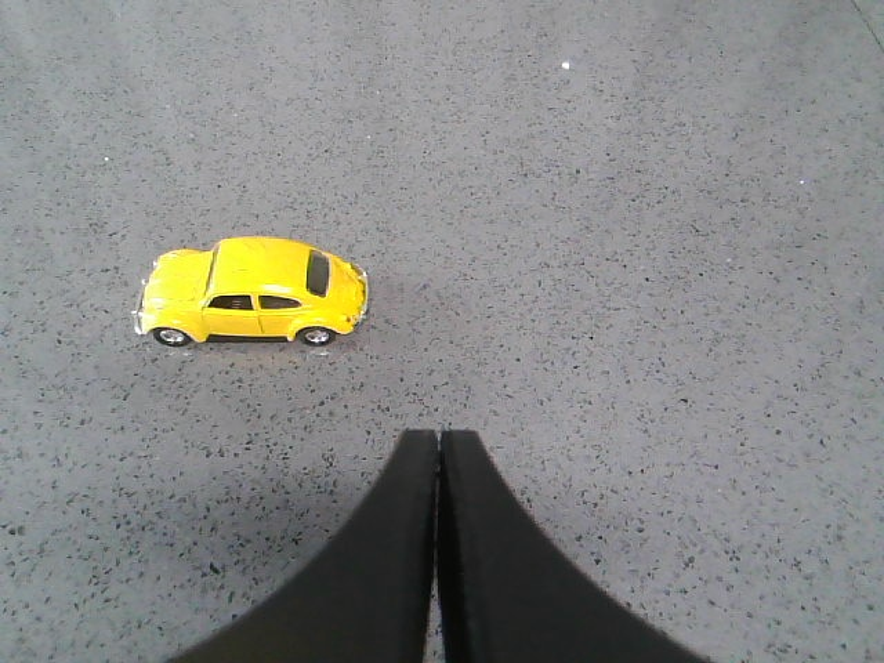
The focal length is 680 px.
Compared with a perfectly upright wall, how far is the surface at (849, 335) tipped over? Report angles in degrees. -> Around 90°
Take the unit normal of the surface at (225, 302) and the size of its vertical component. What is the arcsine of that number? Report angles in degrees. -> Around 19°
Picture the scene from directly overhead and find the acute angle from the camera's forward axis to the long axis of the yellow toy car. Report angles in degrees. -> Around 87°
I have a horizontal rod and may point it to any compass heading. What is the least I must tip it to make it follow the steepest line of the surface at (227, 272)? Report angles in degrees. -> Around 14°
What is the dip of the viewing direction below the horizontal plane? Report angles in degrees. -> Around 56°
